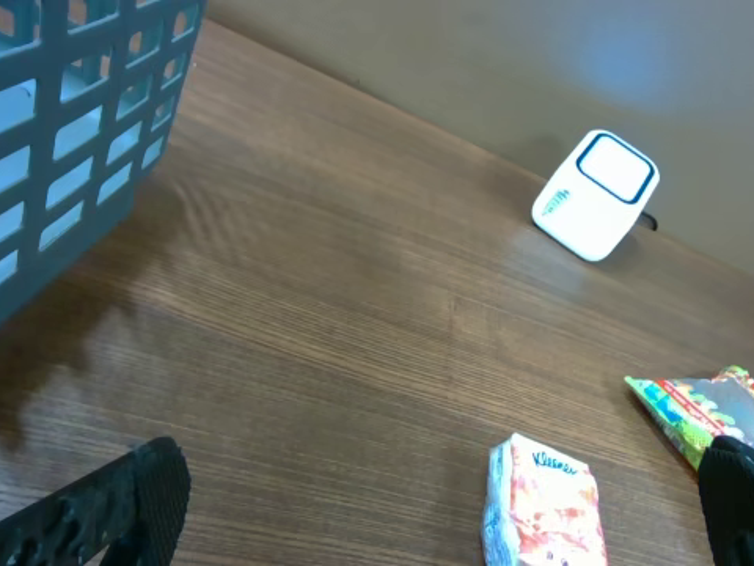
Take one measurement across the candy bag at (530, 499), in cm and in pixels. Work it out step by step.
Physical span ≈ 5.7 cm
Edge pixels: (487, 499), (597, 499)
Span in the image = 597 - 487 = 110 px
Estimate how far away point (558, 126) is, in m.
0.587
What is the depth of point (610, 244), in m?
0.493
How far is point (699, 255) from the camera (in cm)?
67.8
